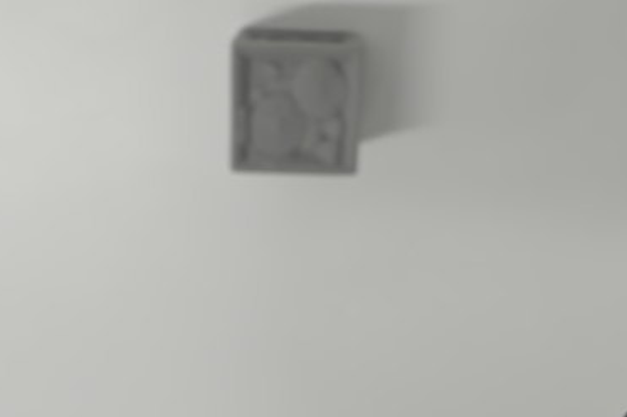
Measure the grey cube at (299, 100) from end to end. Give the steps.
Physical size ~ 5.2 cm
Endpoints: (234, 100), (360, 100)
Apparent size = 360 - 234 = 126 px
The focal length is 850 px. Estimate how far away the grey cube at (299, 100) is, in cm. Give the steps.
Depth = focal length * physical size / apparent size = 850 * 5.2 / 126 = 35.1 cm
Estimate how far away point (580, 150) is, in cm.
40.5
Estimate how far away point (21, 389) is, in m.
0.443
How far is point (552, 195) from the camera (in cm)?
41.1
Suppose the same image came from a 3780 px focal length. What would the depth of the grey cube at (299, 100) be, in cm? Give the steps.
Depth = focal length * physical size / apparent size = 3780 * 5.2 / 126 = 156.0 cm
